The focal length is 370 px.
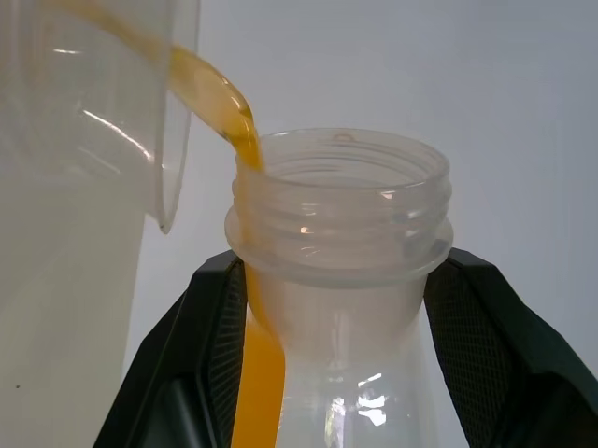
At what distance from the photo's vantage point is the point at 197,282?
0.241 feet

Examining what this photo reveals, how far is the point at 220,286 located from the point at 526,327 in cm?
5.5

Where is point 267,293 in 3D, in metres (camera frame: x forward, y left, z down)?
(0.082, 0.006, 0.016)

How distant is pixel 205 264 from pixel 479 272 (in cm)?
5.7

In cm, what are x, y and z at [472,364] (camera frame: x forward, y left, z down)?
(7.0, -3.4, 2.7)

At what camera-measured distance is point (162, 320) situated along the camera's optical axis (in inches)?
2.65

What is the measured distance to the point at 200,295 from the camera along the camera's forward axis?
2.77 inches

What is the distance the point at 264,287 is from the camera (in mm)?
81

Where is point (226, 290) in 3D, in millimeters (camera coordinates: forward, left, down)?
(72, 13, 13)

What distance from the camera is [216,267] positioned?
0.077 m

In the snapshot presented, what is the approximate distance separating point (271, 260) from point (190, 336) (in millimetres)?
23

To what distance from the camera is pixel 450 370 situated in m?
0.079

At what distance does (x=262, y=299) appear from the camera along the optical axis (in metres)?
0.084

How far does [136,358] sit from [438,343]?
0.064 metres

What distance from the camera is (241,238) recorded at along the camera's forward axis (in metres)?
0.084

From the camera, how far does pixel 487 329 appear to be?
6.5 centimetres
